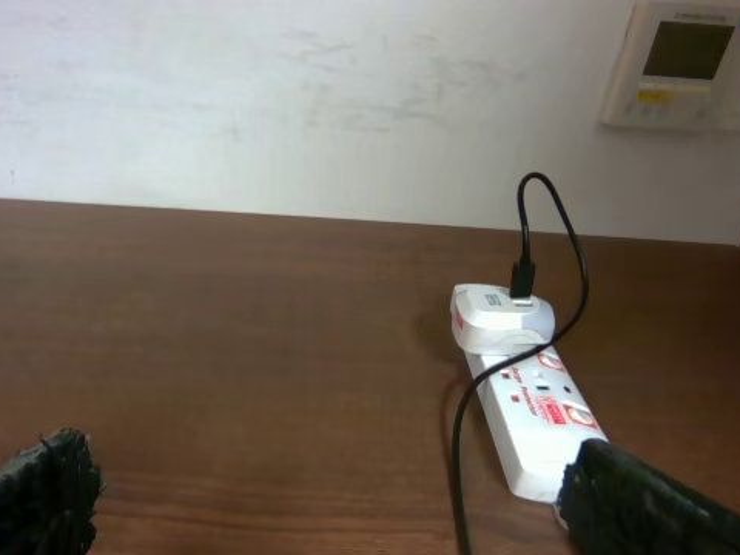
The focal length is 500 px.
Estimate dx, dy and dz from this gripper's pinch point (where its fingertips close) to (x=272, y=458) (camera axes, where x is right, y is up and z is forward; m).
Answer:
(-0.052, -0.075, 0.203)

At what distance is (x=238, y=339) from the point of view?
394 millimetres

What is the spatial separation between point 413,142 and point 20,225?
45.3 centimetres

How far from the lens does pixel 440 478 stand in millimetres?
301

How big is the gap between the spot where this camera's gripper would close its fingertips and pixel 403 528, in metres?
0.20

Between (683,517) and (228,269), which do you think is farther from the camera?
(228,269)

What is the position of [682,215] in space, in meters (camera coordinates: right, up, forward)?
(0.395, 0.079, 0.658)

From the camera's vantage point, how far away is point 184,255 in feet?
1.66

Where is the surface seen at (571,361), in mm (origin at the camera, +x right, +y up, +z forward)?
(163, -68, 418)

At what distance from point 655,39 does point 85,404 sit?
632 mm

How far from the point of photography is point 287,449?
0.30 metres

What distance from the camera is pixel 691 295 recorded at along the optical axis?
54.3 cm

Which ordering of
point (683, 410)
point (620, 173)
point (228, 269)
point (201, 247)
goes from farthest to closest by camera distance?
point (620, 173), point (201, 247), point (228, 269), point (683, 410)

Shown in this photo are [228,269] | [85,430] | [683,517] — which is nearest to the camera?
[683,517]

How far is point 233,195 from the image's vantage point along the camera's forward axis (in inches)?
23.62

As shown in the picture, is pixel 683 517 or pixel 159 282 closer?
pixel 683 517

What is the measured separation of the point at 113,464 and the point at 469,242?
44.5 centimetres

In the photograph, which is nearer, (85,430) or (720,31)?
(85,430)

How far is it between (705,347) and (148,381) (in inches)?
18.33

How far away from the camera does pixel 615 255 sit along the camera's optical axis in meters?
0.62

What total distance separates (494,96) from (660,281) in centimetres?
27.3

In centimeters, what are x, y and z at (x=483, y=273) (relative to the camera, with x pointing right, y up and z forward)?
(11.9, 0.4, 53.9)

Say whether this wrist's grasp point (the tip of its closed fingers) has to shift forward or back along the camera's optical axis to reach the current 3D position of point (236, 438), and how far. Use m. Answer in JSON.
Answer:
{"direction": "forward", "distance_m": 0.213}

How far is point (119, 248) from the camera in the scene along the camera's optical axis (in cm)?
50.1

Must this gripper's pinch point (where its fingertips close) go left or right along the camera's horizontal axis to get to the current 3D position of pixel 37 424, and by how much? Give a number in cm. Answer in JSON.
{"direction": "left", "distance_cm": 20.1}

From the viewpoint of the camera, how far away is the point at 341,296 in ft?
1.53

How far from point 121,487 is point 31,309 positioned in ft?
0.71
